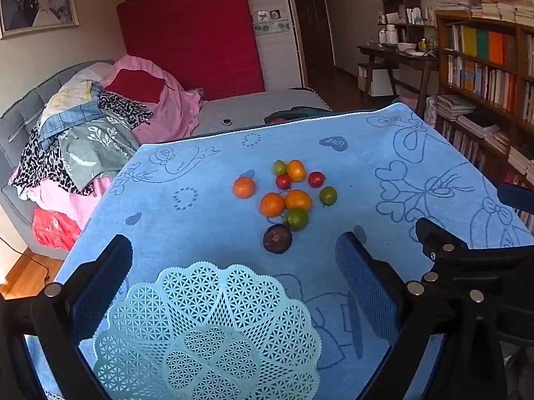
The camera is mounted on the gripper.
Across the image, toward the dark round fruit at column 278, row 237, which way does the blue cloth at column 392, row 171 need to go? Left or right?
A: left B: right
A: left
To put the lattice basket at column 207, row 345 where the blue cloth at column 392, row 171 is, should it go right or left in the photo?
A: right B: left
A: right
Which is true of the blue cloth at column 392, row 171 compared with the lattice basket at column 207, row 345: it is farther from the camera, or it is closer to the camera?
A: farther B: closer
A: farther
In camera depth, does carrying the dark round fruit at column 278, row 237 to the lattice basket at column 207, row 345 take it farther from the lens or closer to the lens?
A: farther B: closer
B: closer
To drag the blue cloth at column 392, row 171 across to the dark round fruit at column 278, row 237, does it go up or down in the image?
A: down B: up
A: down
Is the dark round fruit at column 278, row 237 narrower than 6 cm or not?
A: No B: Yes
B: Yes
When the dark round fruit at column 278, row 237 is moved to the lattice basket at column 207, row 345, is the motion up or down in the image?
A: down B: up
A: down
